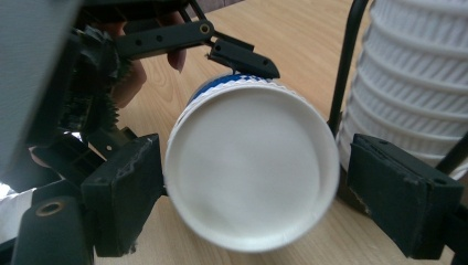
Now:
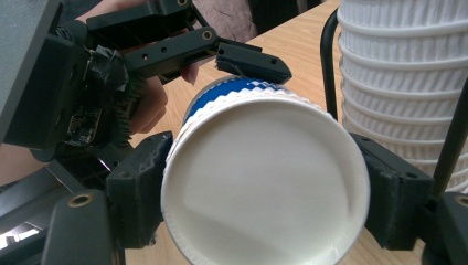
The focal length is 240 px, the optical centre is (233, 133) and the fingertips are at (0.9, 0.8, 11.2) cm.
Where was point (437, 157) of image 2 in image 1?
[444, 152]
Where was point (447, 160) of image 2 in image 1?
[457, 156]
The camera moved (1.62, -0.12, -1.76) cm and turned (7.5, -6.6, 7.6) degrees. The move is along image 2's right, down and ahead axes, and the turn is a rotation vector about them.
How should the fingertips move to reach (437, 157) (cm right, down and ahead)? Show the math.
Match in image 1: (444, 152)
Lens distortion: small
With the camera's turn undone = (444, 152) rotated by (-7.5, 6.6, -7.6) degrees = (505, 154)
Parallax in x = 505 - 437 = 68 px
Pixels from centre = 505 - 233 = 272 px
Depth = (focal length · move right - pixels from centre · move ahead) / parallax = (240 · 1.62 - 272 · (-1.76)) / 68 = (388.8 - (-478.72)) / 68 = 867.52 / 68 = 12.8 cm
Right of the camera = (x - centre x) · depth / focal length = (437 - 233) · 12.8 / 240 = 10.9 cm
Down from the camera = (y - centre y) · depth / focal length = (157 - 133) · 12.8 / 240 = 1.3 cm
From the fingertips = (right, down, depth) - fingertips = (10.9, 1.3, 12.8) - (0.9, 0.8, 11.2) = (10.0, 0.5, 1.6) cm
Between the fingers? no
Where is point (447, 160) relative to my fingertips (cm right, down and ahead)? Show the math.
Match in image 1: (457, 156)
Lens distortion: small
With the camera's turn undone = (457, 156) rotated by (-7.5, 6.6, -7.6) degrees = (523, 157)
Parallax in x = 523 - 447 = 76 px
Pixels from centre = 523 - 233 = 290 px
Depth = (focal length · move right - pixels from centre · move ahead) / parallax = (240 · 1.62 - 290 · (-1.76)) / 76 = (388.8 - (-510.4)) / 76 = 899.2 / 76 = 11.8 cm
Right of the camera = (x - centre x) · depth / focal length = (447 - 233) · 11.8 / 240 = 10.5 cm
Down from the camera = (y - centre y) · depth / focal length = (160 - 133) · 11.8 / 240 = 1.3 cm
From the fingertips = (right, down, depth) - fingertips = (10.5, 1.3, 11.8) - (0.9, 0.8, 11.2) = (9.6, 0.5, 0.6) cm
Between the fingers? no
